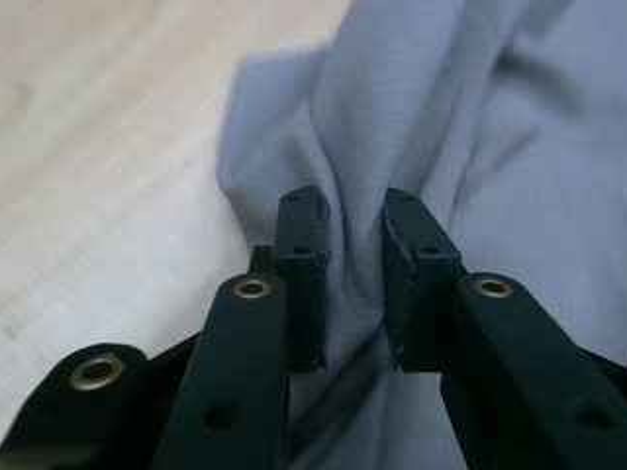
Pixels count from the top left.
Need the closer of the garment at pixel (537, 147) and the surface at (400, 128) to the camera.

surface at (400, 128)

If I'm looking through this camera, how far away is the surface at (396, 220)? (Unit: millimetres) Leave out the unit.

94

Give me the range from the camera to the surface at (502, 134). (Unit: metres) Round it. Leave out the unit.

0.16

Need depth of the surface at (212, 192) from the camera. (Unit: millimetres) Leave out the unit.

146

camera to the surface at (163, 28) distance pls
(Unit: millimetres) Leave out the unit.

174

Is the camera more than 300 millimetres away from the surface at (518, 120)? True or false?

false

